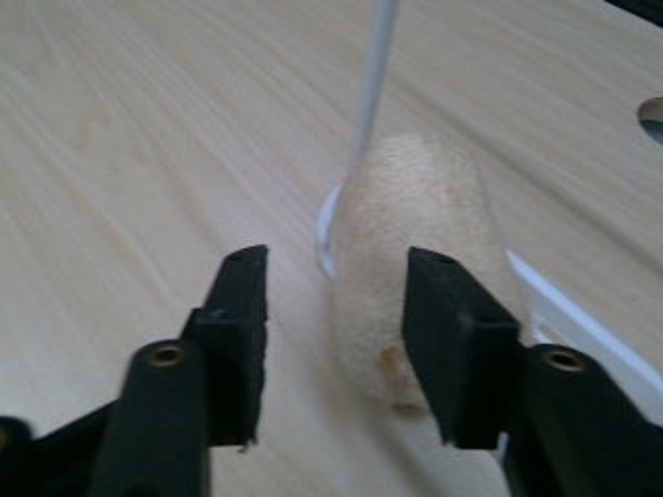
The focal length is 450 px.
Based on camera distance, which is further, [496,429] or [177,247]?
[177,247]

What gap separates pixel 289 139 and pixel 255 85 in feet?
0.167

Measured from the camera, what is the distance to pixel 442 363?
8.2cm

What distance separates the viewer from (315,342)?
19.4 centimetres

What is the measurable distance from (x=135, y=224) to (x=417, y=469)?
0.167 metres

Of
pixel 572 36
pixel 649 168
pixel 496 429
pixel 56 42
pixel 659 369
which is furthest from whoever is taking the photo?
pixel 572 36

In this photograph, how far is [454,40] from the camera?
312mm

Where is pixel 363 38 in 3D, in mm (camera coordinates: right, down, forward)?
(21, -143, 308)

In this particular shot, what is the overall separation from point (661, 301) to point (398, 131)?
15.1 cm

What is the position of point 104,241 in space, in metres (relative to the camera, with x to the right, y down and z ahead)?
(-0.111, -0.004, 0.211)

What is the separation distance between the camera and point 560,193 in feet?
0.810

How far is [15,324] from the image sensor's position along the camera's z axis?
0.186 metres

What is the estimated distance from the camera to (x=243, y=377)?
7.2 cm

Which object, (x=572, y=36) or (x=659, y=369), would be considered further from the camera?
(x=572, y=36)

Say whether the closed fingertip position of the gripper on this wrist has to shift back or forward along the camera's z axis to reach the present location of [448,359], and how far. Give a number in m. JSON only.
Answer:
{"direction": "back", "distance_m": 0.033}

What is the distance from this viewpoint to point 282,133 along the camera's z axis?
257 mm

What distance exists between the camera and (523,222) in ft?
0.773

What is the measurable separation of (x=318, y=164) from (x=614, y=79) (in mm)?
203

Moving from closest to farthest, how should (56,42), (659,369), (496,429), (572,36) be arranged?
(496,429) < (659,369) < (56,42) < (572,36)

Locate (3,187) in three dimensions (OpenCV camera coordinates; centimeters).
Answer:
(-17.4, -3.2, 22.3)

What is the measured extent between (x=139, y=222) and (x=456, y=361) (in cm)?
18.7

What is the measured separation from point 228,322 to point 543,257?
0.636ft

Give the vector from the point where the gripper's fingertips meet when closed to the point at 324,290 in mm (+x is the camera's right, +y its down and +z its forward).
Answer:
(-2, 13, 94)

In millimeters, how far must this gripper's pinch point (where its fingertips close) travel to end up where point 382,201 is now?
59

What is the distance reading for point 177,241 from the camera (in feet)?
0.703

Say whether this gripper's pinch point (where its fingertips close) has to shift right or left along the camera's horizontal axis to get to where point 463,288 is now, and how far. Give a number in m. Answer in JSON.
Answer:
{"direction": "right", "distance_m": 0.025}

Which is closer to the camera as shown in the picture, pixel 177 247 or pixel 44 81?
pixel 177 247
